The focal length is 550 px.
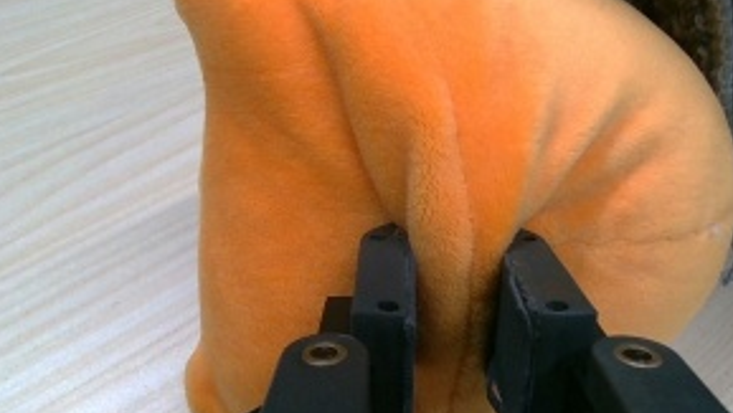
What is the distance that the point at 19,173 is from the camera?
0.22 meters

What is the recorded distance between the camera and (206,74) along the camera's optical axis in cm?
10.0

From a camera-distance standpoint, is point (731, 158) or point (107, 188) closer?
point (731, 158)

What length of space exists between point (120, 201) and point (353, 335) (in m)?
0.17

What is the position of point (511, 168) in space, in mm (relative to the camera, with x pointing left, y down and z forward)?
(-24, -6, 90)

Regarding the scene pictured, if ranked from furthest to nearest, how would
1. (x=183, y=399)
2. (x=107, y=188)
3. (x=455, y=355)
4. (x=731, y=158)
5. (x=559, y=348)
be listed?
(x=107, y=188) > (x=183, y=399) > (x=731, y=158) > (x=455, y=355) > (x=559, y=348)

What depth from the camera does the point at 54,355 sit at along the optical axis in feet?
0.56

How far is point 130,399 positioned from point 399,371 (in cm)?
11.8

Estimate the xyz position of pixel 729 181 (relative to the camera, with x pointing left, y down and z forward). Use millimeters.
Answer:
(-81, -6, 118)

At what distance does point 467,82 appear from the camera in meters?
0.10

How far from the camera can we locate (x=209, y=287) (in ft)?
0.37

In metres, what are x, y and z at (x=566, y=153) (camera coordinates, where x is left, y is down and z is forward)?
(-0.036, -0.010, 0.098)

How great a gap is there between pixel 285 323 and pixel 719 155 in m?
0.10

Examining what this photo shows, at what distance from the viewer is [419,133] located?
101mm

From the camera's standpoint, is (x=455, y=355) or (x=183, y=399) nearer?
(x=455, y=355)

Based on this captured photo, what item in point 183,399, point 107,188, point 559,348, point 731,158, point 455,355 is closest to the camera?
point 559,348

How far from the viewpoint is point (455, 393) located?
0.10 metres

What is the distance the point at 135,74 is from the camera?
26.4 centimetres

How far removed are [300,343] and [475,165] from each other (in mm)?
40

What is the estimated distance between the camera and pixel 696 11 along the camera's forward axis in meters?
0.12

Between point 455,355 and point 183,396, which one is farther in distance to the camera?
point 183,396

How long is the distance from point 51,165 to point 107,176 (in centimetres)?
2.3

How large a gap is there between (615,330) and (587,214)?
25 mm
